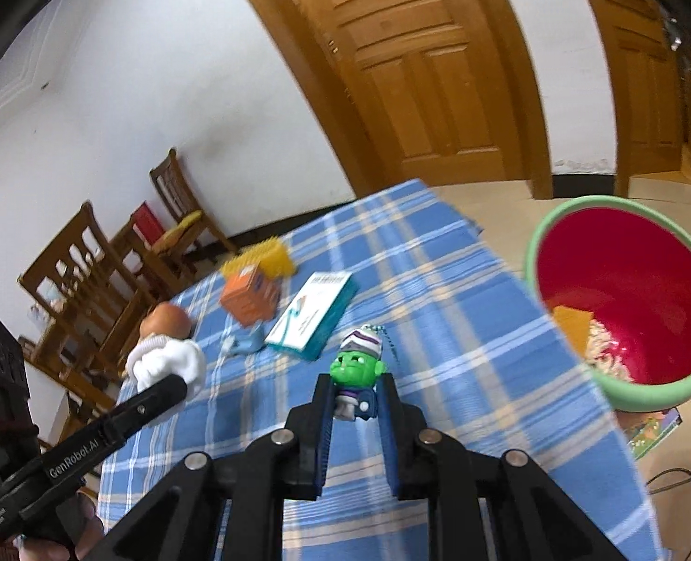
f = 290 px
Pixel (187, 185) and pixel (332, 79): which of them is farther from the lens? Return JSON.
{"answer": "pixel (187, 185)"}
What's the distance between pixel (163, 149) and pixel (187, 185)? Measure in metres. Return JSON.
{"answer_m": 0.37}
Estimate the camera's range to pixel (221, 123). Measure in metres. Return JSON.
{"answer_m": 1.32}
